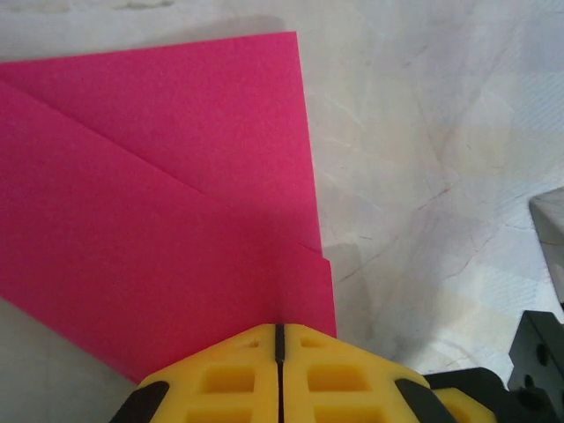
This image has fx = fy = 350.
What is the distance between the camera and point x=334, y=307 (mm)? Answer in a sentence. The range from the camera to point x=334, y=307 is 110 millimeters.
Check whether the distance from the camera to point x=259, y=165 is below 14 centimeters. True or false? True.
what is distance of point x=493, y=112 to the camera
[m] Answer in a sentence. Seen from the camera, point x=493, y=112 lies at a depth of 0.155 meters.
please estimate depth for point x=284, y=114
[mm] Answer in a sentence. The distance from the camera to point x=284, y=114 is 78 millimeters.
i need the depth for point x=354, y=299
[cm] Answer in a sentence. The depth of point x=354, y=299 is 11.6 centimeters.
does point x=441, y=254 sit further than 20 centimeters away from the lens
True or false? False.
